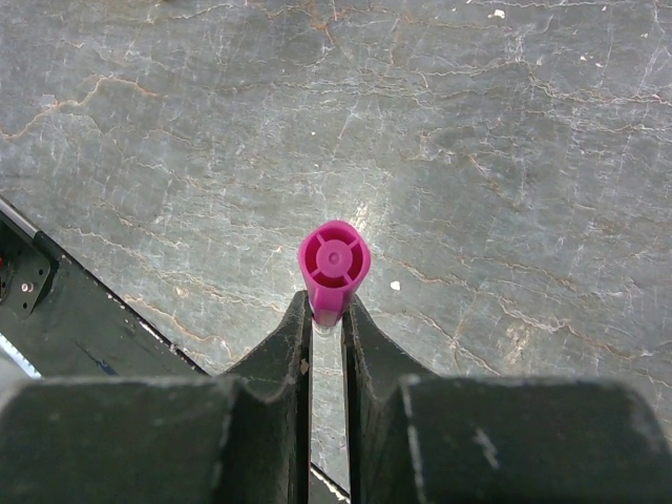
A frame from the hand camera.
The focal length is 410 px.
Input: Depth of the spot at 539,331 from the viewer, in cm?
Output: 26.4
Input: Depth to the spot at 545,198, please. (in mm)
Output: 267
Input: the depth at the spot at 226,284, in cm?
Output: 34.7
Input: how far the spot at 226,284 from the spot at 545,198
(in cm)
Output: 25.1
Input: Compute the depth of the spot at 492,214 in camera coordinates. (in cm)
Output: 27.8
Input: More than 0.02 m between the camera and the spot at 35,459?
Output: yes
